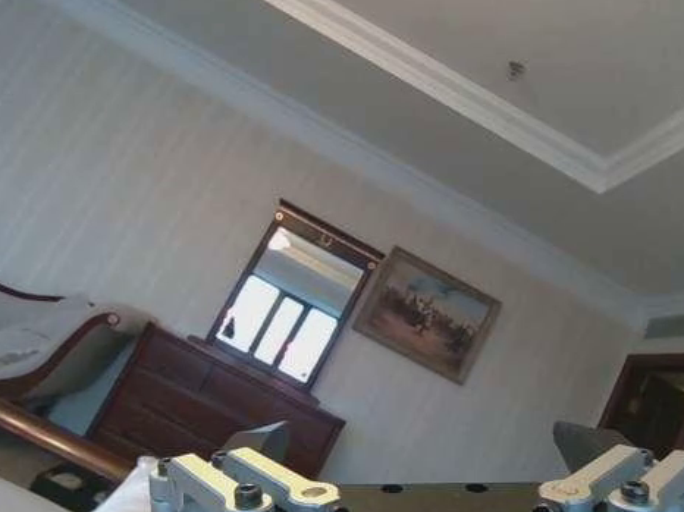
estimated 3D distance, the spot at pixel (375, 110) to the spot at pixel (3, 392) (m): 2.32
viewer distance to the spot at pixel (3, 392) (m): 2.69
the spot at pixel (237, 138) camera distance (m): 3.77
camera-to-spot at pixel (129, 90) distance (m): 3.76
measured distance the spot at pixel (132, 330) to the spot at pixel (129, 90) (m): 1.63
